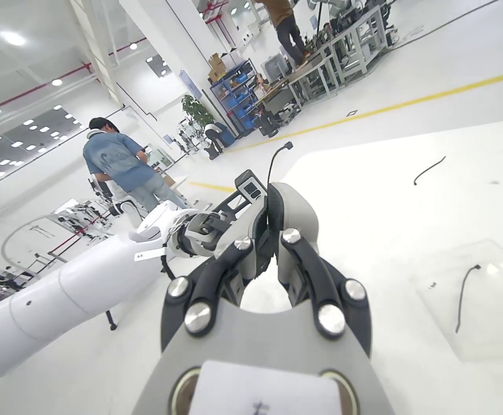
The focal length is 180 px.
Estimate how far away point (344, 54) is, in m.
3.285
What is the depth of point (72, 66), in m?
4.875
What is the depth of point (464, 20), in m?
2.542
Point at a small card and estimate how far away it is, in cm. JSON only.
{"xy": [228, 388], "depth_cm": 4.4}
